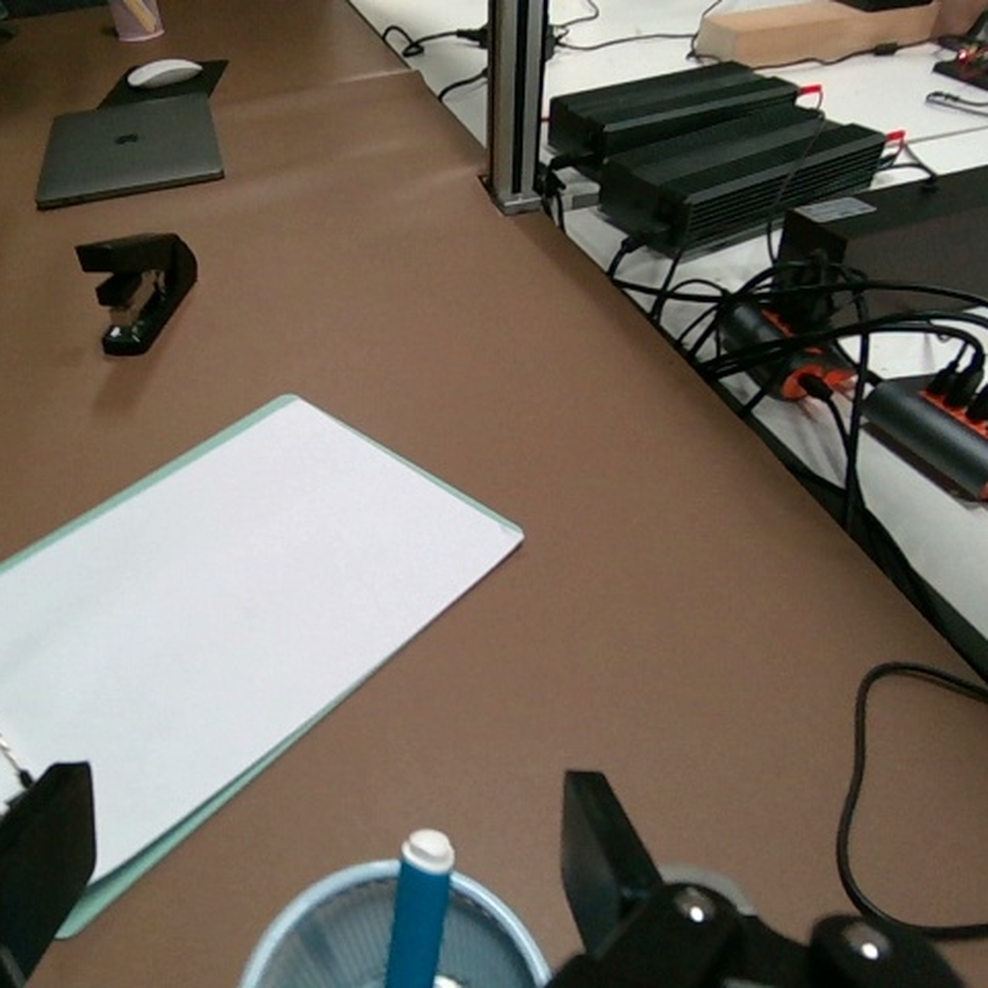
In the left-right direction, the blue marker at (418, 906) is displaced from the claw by 2.0 cm to the right.
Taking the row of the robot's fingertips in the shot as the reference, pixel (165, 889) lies below it.
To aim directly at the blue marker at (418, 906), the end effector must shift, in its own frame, down.
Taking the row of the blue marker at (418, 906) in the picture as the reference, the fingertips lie above it.
